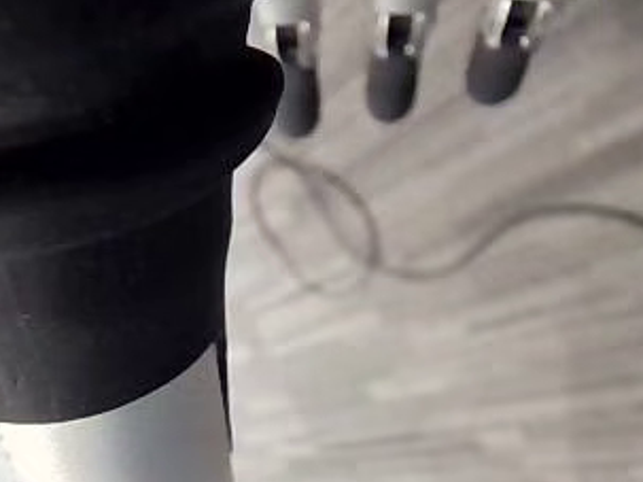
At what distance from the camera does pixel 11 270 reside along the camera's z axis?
2.45 inches

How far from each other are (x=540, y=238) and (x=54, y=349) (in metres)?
0.71

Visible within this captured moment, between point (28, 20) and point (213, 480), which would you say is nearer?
point (28, 20)

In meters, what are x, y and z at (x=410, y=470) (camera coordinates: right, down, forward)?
(0.143, 0.354, 1.035)

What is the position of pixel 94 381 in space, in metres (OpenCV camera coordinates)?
(-0.024, 0.015, 0.072)

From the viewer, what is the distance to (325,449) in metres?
1.18

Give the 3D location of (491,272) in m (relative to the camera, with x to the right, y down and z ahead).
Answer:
(0.210, 0.036, 0.787)

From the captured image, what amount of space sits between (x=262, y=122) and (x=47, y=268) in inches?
1.09

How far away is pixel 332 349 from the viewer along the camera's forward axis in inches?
41.69

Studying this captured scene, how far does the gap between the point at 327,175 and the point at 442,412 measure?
1.237 feet

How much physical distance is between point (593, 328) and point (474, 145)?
0.24m

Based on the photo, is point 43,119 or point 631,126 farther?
point 631,126

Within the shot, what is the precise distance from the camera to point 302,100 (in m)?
0.18

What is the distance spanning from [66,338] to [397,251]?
82.2 centimetres

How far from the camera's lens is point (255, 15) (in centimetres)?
14.1

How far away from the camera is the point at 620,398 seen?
728 mm

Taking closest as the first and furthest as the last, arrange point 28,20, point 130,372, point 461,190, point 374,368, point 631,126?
point 28,20 → point 130,372 → point 631,126 → point 461,190 → point 374,368

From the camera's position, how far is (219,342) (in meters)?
0.09

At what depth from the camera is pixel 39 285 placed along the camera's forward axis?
64 millimetres

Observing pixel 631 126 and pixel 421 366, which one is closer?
pixel 631 126

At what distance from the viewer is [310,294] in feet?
3.43

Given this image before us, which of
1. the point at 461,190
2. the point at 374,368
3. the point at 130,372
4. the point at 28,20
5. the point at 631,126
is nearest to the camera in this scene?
the point at 28,20
